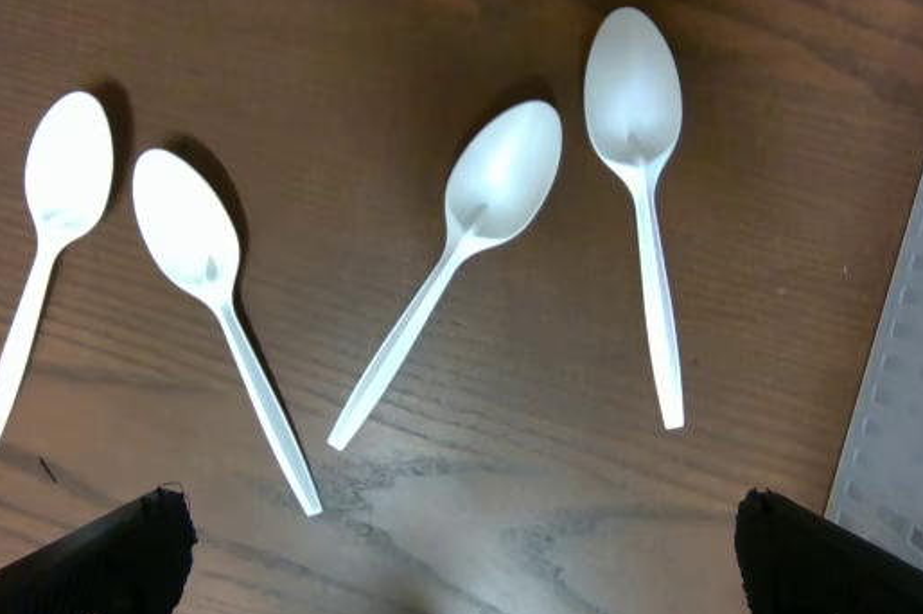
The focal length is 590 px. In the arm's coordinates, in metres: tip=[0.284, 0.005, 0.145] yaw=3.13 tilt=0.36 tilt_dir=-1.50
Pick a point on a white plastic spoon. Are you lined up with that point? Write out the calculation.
White plastic spoon: pixel (501, 175)
Where the gripper would land: (465, 361)
Gap right in the picture: about 0.013 m
Gap up in the picture: about 0.076 m
Picture right, in the arm's axes = (cos(yaw), sin(yaw)) = (cos(3.13), sin(3.13)) = (-1.000, 0.012)
Picture up, in the arm's axes = (-sin(yaw), cos(yaw)) = (-0.012, -1.000)
Move = gap right * picture right + gap up * picture up = 0.013 * (-1.000, 0.012) + 0.076 * (-0.012, -1.000) = (-0.014, -0.076) m
Target = tip + move = (0.284, 0.005) + (-0.014, -0.076) = (0.270, -0.071) m
Length of the move = sqrt((-0.014)^2 + (-0.076)^2) = 0.077 m
Lined up (within 0.02 m)? 0.077 >= 0.02, so no
